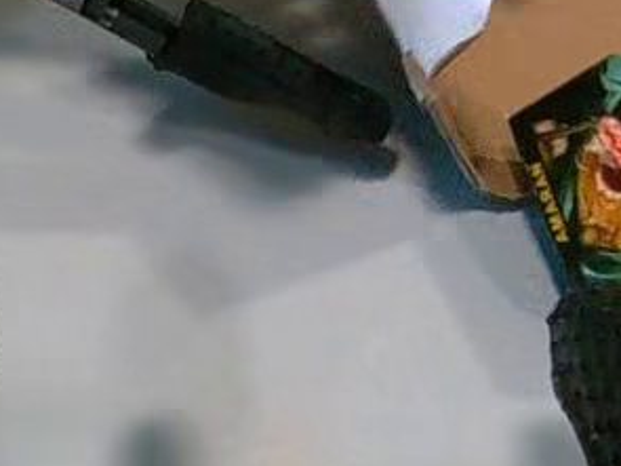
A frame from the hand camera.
Tell me the distance from the camera to the point at x=152, y=184.
Answer: 20.1 centimeters.
What's the depth to the point at x=295, y=98?
Answer: 19.5 centimeters.
Roughly how far is the point at x=169, y=304 from the point at x=152, y=184 in the actual scene?
Answer: 3.6 centimeters.
Of the two, the point at x=554, y=1 and the point at x=177, y=289, which one is farther back?
Answer: The point at x=554, y=1.
